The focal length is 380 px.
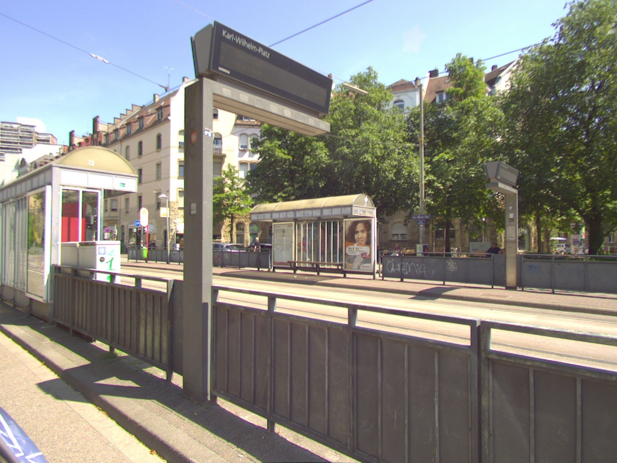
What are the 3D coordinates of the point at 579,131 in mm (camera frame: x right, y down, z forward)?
(11875, -4243, 16874)

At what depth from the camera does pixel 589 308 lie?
7797 millimetres

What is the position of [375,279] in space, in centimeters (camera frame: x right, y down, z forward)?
(231, 160, 1323)

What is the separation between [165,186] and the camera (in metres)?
44.4

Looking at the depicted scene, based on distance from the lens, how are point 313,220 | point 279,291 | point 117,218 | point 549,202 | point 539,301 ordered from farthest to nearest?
point 117,218, point 549,202, point 313,220, point 279,291, point 539,301

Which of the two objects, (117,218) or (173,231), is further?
(117,218)

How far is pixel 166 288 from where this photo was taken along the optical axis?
495 inches

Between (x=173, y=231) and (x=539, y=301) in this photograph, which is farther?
(x=173, y=231)

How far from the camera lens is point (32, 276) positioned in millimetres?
6686

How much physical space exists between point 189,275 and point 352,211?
901 cm

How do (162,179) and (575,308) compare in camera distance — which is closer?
(575,308)

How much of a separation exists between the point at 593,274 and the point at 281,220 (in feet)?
32.8

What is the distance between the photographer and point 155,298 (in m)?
10.1

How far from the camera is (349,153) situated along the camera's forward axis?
26.0 m

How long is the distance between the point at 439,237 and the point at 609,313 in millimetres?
40133

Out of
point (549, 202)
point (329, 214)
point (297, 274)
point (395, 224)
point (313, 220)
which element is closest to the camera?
point (329, 214)

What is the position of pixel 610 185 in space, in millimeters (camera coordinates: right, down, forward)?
(13042, -1956, 16646)

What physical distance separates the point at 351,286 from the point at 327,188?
18.3m

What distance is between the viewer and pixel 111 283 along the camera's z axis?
14.7 ft

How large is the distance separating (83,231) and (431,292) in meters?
8.05

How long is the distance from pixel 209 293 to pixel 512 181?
8836mm

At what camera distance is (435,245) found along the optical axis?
4133 cm

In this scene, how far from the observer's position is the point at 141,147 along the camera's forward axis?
4872cm
